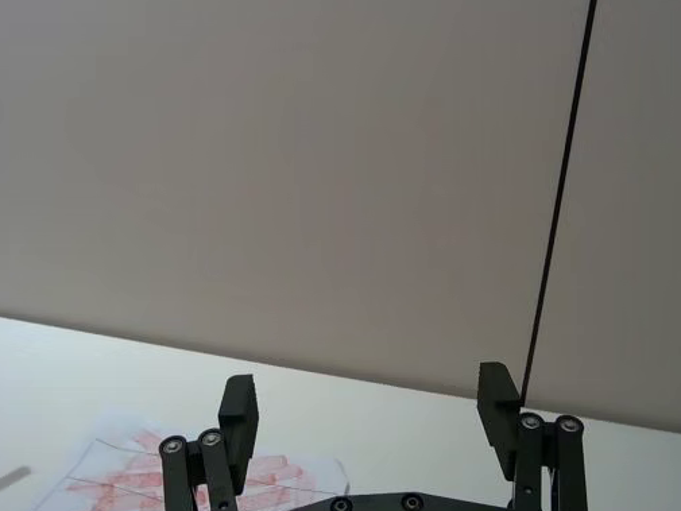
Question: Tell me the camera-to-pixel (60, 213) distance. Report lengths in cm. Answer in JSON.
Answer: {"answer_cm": 51.3}

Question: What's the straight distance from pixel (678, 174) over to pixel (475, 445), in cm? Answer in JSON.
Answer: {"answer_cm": 24.4}

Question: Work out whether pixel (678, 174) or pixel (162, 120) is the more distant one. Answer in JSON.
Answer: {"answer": "pixel (162, 120)"}

